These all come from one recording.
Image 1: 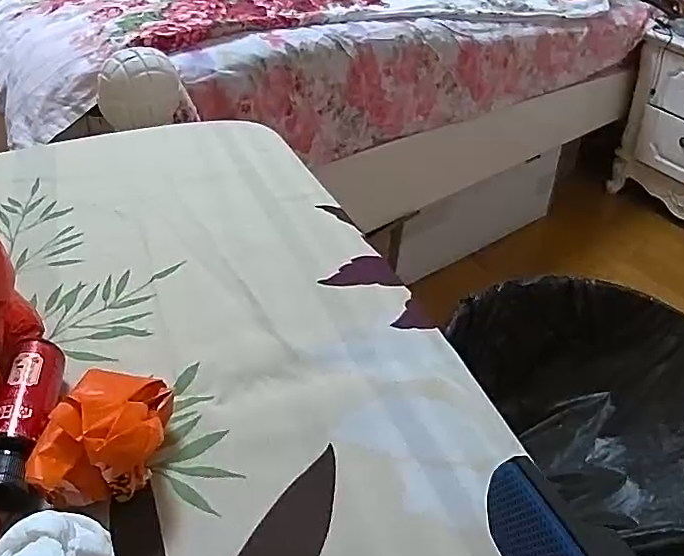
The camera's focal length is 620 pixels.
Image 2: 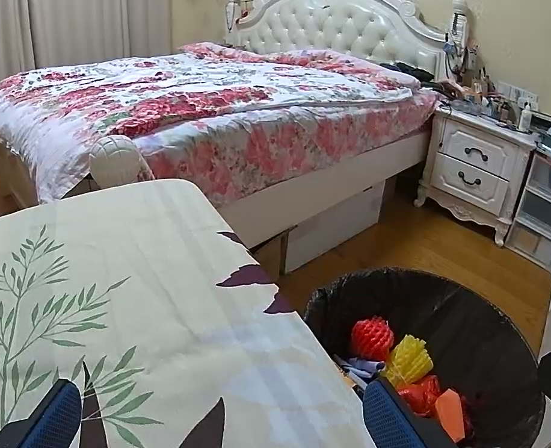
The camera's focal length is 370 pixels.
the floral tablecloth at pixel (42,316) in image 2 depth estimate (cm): 23.2
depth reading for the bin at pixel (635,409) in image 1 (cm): 44.0
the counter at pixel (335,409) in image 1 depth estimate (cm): 24.9
